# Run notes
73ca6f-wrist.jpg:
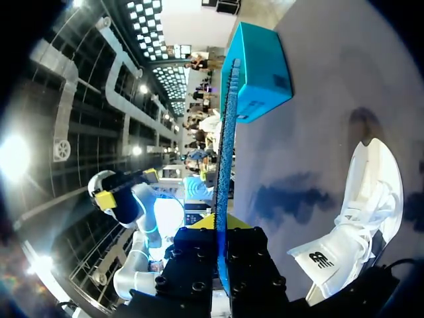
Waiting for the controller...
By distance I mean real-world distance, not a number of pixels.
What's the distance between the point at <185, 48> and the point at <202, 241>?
7.05 metres
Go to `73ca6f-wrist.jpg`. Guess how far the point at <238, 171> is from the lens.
0.85 metres
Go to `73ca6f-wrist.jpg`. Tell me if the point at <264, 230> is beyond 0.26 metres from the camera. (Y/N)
Y
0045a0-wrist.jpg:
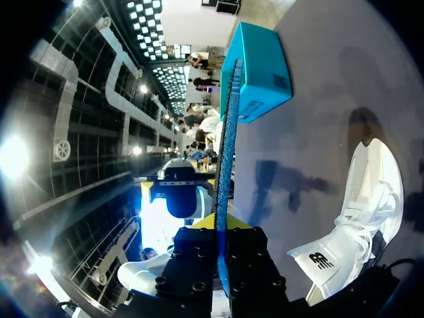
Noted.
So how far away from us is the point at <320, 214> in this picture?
0.23 metres
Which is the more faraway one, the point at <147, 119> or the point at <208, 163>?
the point at <147, 119>
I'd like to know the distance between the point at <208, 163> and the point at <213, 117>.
1.82 metres
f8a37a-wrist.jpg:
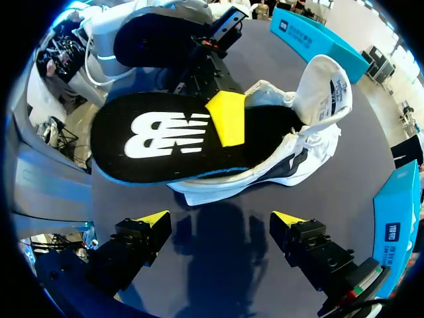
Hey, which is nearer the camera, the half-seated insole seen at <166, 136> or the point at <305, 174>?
the half-seated insole seen at <166, 136>
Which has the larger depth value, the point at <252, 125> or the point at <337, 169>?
the point at <337, 169>
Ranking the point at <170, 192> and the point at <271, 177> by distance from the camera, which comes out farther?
the point at <170, 192>
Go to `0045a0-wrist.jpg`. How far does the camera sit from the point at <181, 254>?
0.06 metres
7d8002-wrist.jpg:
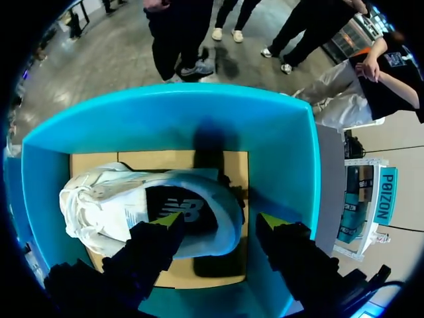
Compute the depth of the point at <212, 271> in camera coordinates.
0.20 metres
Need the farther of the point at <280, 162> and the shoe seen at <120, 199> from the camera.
the point at <280, 162>
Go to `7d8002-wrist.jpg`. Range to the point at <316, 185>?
0.09 metres
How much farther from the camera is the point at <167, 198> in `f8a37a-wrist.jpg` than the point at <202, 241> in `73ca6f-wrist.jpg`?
0.13 metres
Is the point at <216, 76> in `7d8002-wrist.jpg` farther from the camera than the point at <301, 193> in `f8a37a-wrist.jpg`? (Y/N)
Y
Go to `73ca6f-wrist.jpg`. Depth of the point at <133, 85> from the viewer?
4.94 metres
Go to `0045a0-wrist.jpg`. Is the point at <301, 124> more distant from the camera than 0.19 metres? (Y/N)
Y
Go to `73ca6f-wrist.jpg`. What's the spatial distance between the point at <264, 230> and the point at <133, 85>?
7.41 metres
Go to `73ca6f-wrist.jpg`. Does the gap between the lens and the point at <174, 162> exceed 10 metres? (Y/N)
N
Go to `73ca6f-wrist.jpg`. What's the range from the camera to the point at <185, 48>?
4.54 metres
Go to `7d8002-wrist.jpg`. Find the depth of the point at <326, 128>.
0.27 metres
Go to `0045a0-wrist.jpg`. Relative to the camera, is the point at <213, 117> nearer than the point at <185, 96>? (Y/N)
Y
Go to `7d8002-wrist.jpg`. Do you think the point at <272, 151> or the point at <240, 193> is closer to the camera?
the point at <272, 151>
